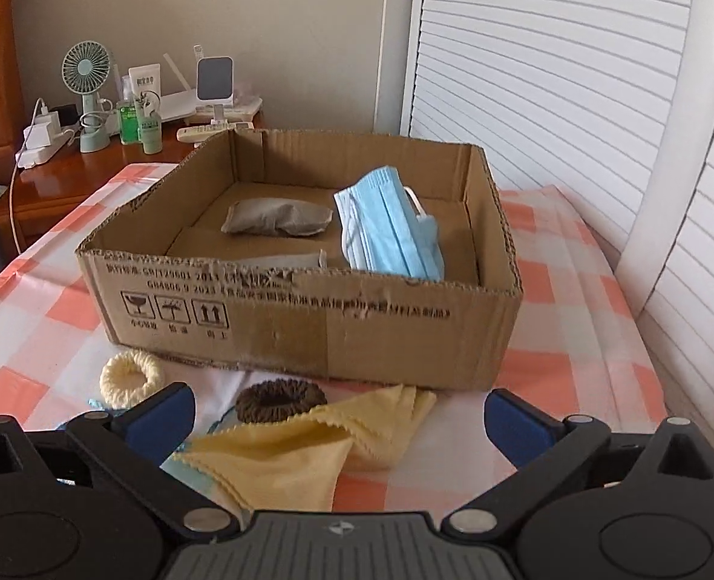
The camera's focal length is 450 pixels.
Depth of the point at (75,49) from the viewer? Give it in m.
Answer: It's about 0.620 m away.
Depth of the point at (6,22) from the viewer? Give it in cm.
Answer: I'd say 54.7 cm.
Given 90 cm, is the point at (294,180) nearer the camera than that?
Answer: Yes
